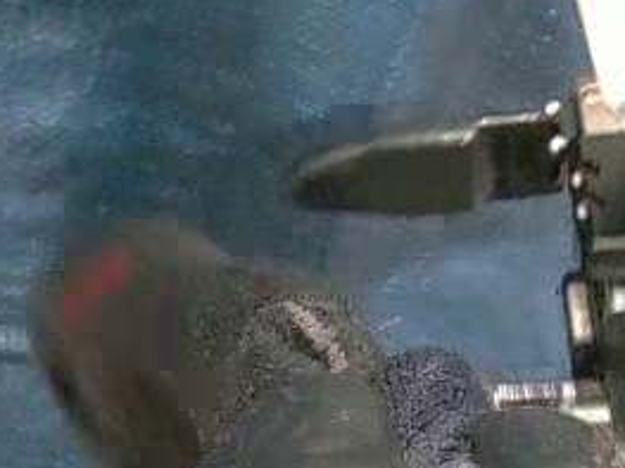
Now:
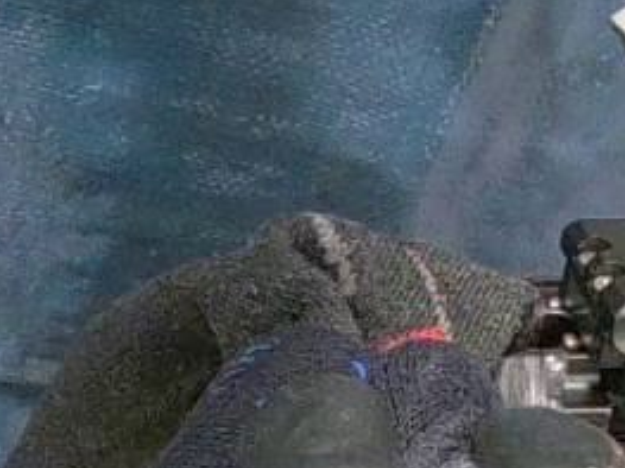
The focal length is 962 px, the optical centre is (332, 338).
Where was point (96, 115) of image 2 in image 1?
[39, 66]
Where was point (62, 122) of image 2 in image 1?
[5, 73]
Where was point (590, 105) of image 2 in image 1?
[540, 60]
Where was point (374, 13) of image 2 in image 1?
out of view
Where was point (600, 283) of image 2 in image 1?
moved
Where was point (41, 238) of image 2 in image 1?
out of view
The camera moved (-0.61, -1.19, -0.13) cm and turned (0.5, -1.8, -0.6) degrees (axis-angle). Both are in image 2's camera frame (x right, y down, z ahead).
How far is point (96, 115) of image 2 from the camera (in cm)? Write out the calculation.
Match in image 1: (39, 66)
Lens distortion: small
Corrected for the turn = (39, 66) rotated by (-0.5, 1.8, 0.6) degrees = (75, 75)
Shift in y = 75 - 115 = -40 px
Pixels from centre = 75 - 338 = -263 px
Depth = (focal length × move down - pixels from centre × move ahead) / shift = (962 × (-1.19) - (-263) × (-0.13)) / (-40) = (-1144.78 - 34.19) / (-40) = -1178.97 / (-40) = 29.5 cm
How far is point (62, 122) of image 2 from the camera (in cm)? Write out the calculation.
Match in image 1: (5, 73)
Lens distortion: small
Corrected for the turn = (5, 73) rotated by (-0.5, 1.8, 0.6) degrees = (42, 81)
Shift in y = 81 - 122 = -41 px
Pixels from centre = 81 - 338 = -257 px
Depth = (focal length × move down - pixels from centre × move ahead) / shift = (962 × (-1.19) - (-257) × (-0.13)) / (-41) = (-1144.78 - 33.41) / (-41) = -1178.19 / (-41) = 28.7 cm
